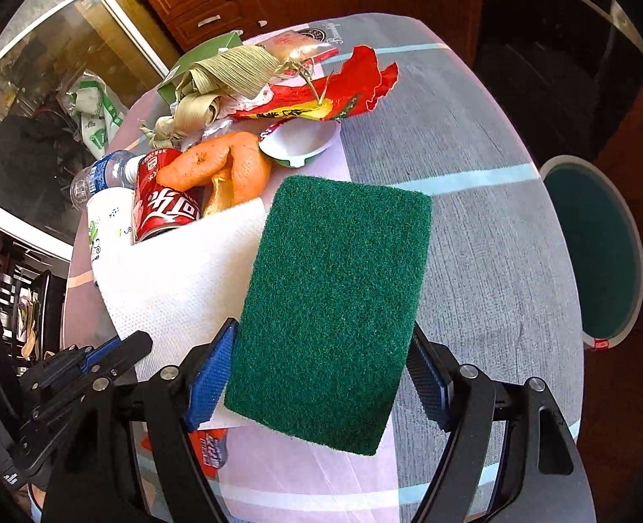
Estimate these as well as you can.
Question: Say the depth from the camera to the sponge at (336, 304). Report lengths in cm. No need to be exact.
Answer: 10 cm

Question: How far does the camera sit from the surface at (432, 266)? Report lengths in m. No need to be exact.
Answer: 0.15 m

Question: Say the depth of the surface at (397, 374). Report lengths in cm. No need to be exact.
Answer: 9 cm

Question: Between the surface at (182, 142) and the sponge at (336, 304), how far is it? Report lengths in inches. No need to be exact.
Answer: 8 in

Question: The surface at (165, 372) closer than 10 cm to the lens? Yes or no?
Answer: yes

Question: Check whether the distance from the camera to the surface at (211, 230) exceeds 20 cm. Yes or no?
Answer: no

